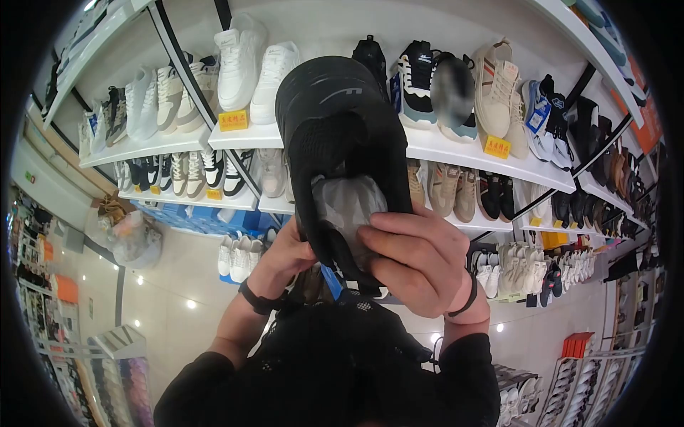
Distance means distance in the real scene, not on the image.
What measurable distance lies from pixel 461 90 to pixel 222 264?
1.36 meters

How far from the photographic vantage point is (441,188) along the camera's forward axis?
2.395ft

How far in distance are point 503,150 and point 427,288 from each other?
0.46 m

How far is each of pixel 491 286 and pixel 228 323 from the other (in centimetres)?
112.5

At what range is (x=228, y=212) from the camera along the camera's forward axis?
3.442ft

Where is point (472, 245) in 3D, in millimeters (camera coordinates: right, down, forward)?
(730, 173, 1036)

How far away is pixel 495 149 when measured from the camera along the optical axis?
39.2 centimetres

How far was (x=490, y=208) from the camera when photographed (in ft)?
2.40

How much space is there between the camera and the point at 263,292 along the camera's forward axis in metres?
0.31

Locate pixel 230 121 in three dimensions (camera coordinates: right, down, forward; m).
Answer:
(-0.244, -0.209, 0.413)

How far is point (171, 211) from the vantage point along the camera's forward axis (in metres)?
1.02

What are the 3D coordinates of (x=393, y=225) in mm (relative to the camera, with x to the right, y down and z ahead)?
(37, 8, 149)

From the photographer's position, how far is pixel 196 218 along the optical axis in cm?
106.7

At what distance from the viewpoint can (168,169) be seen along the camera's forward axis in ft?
2.61

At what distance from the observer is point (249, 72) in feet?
1.23

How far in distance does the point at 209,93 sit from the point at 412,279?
61.5 cm
